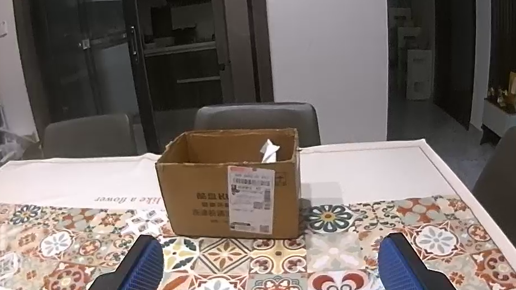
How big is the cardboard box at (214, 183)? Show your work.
Real size ≈ 23.4 cm
Opposite edges: (159, 183), (299, 183)
Size in pixels = 299 − 159 = 140 px
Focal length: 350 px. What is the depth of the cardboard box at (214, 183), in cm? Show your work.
Depth = focal length × real size ÷ size in pixels = 350 × 23.4 ÷ 140 = 58.5 cm
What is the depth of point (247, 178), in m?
0.54
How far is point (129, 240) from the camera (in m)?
0.60
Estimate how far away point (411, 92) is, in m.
3.60
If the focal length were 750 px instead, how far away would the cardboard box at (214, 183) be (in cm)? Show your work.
Depth = focal length × real size ÷ size in pixels = 750 × 23.4 ÷ 140 = 125.4 cm
